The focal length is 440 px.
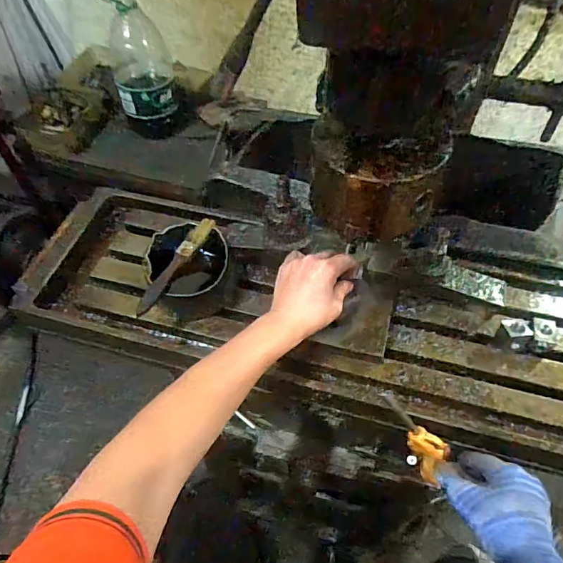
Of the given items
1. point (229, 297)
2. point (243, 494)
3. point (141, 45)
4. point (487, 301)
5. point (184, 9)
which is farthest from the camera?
point (184, 9)

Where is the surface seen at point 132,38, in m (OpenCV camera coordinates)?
(-0.424, -0.665, 1.349)

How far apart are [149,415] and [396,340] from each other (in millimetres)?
311

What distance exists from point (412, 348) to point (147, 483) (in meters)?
0.341

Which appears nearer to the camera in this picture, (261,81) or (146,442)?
(146,442)

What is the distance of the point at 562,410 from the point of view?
1.508 feet

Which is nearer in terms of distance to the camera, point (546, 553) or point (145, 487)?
point (145, 487)

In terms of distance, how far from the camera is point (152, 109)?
1.492m

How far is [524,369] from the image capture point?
49.4 cm

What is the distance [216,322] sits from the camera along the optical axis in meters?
0.553

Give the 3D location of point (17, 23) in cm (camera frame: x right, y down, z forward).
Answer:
(-100.3, -95.2, 181.5)

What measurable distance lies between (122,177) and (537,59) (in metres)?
1.301

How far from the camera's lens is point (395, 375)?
0.491 metres

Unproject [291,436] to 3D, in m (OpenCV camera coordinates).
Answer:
(0.014, 0.233, 0.618)

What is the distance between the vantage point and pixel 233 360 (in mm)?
386

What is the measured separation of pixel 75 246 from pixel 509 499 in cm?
63.2

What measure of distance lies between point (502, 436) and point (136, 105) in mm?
1407

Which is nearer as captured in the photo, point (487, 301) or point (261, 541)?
point (487, 301)

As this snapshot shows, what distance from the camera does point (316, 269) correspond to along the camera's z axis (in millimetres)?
457

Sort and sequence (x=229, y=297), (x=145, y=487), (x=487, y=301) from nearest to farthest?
(x=145, y=487), (x=487, y=301), (x=229, y=297)

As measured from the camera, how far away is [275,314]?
0.445m

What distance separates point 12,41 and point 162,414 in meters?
2.031

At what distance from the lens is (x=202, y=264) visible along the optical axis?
56.8 cm
